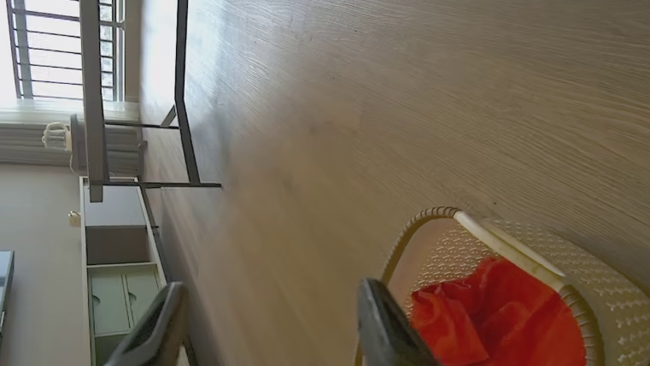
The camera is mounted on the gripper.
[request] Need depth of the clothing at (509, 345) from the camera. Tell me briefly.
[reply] Roughly 440mm from the viewpoint.
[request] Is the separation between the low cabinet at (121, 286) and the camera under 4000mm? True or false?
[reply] true
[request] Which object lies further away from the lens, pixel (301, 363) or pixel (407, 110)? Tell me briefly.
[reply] Pixel (301, 363), I'd say.
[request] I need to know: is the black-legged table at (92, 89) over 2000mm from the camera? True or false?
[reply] false
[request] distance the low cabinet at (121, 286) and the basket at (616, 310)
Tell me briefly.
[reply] About 1851mm apart.
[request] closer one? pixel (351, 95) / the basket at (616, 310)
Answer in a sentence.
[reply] Pretty sure it's the basket at (616, 310).
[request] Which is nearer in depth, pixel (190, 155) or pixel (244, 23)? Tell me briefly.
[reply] Pixel (244, 23).
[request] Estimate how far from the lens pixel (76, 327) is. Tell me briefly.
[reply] Roughly 1864mm.
